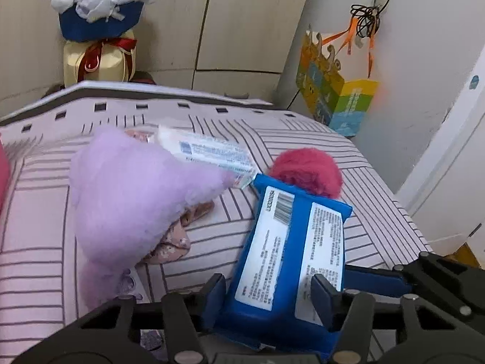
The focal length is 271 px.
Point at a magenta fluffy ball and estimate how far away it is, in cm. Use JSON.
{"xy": [307, 171], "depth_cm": 21.0}
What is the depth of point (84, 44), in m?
0.401
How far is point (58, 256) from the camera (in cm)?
14.1
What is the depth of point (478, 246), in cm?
115.5
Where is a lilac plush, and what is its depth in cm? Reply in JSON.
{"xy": [132, 200], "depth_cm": 12.2}
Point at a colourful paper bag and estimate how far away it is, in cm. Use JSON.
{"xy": [335, 98], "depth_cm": 57.5}
